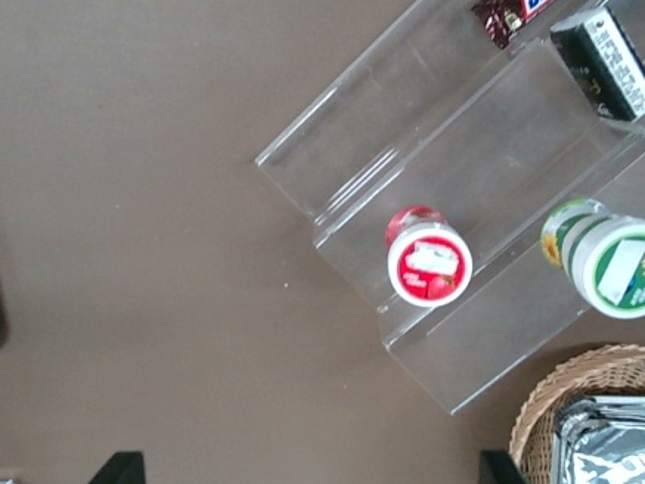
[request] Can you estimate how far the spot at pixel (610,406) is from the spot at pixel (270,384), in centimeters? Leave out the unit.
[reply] 32.7
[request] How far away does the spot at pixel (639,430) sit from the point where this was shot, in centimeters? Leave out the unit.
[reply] 49.7
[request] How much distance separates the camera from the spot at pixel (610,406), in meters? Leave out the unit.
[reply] 0.498
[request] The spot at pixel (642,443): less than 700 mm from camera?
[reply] Yes
